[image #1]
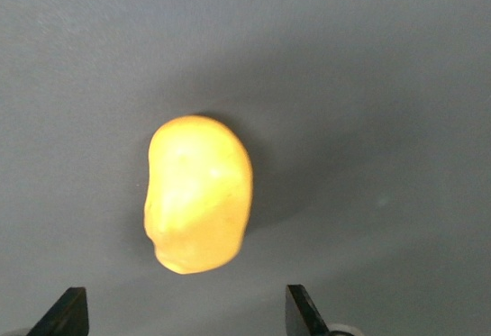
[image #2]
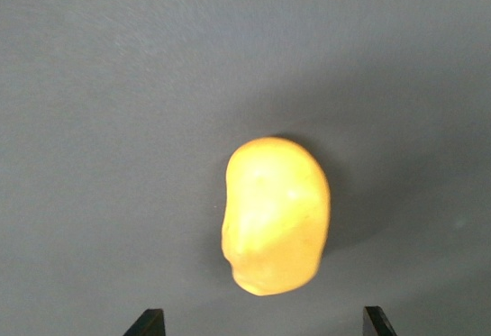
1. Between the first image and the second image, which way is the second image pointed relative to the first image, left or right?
Left
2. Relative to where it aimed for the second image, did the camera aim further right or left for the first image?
Right
